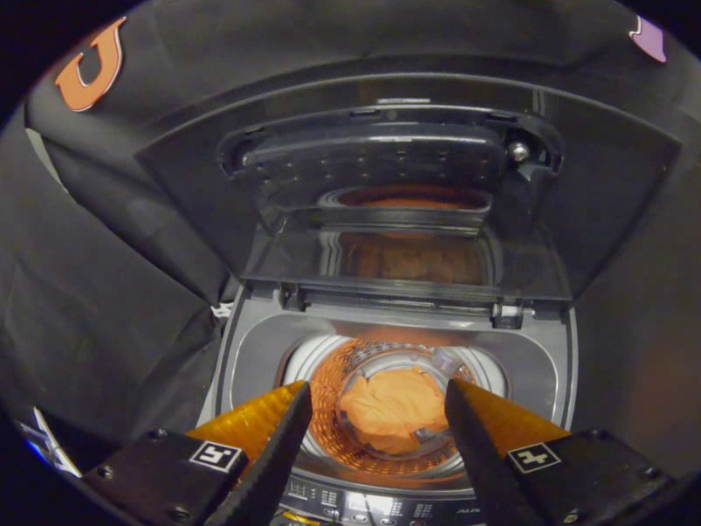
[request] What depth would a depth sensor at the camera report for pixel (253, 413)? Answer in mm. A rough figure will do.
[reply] 105
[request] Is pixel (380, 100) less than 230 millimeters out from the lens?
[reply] Yes.
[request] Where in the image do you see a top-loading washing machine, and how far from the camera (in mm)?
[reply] (560, 368), 174 millimeters
